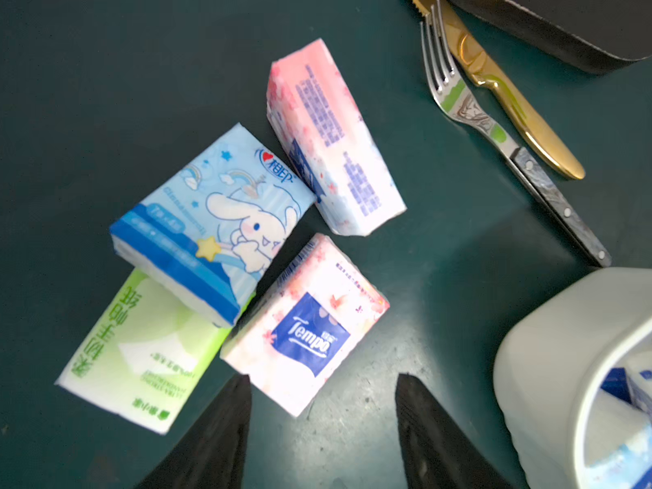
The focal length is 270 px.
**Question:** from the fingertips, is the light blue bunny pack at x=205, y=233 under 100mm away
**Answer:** yes

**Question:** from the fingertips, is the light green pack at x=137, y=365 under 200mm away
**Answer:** yes

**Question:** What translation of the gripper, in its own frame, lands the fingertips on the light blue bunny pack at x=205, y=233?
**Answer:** left 47mm / up 42mm / forward 33mm

